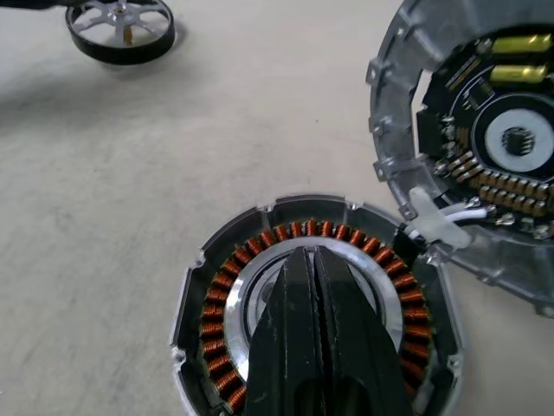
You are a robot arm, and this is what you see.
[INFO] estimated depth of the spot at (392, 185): 11.9 centimeters
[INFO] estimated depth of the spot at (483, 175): 9.6 centimeters
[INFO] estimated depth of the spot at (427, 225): 11.4 centimeters
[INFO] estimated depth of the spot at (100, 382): 12.4 centimeters
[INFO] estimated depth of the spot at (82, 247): 16.1 centimeters
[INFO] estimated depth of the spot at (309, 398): 5.7 centimeters
